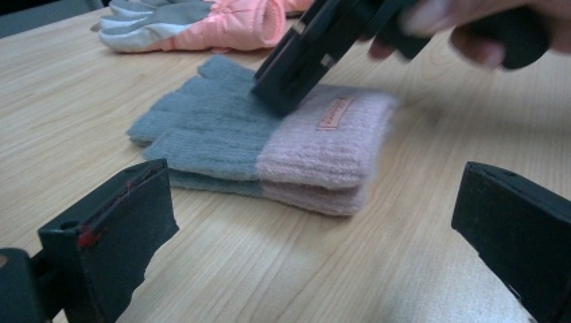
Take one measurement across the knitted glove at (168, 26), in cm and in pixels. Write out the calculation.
Real size ≈ 20.1 cm
Edges: (101, 26), (283, 26)
Size in the image = 283 - 101 = 182 px
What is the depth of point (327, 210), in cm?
14.6
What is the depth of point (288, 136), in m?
0.149
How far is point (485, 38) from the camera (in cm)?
15.4
